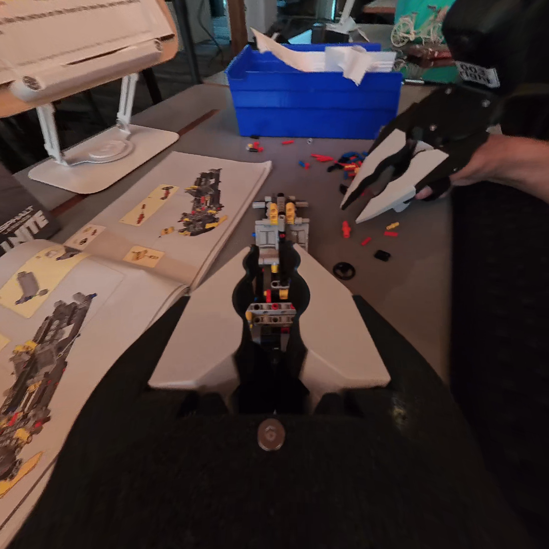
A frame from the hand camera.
[request] Which has the larger distance to the camera, the spot at pixel (342, 127) or the spot at pixel (516, 276)?
[reply] spot at pixel (342, 127)
[request] How far from the camera would you say the spot at pixel (177, 186) is in cm? Just the number.
[reply] 35.7
[request] The spot at pixel (101, 296) from the spot at pixel (207, 364), distance in cm? Just the number.
[reply] 21.6
[request] I'd like to know which is nearer the camera: the spot at pixel (377, 107) or the spot at pixel (207, 364).
[reply] spot at pixel (207, 364)
[request] Is the distance from the camera to the spot at pixel (474, 212) smaller than the distance from the camera to the spot at pixel (101, 296)?
[reply] No
[request] I'd like to know the distance between the spot at pixel (342, 127) and the spot at pixel (177, 186). Use cm. Just the number.
[reply] 31.4
[request] what is distance between the spot at pixel (516, 276) and the spot at pixel (474, 212)
Use cm. Just the number.
[reply] 9.8
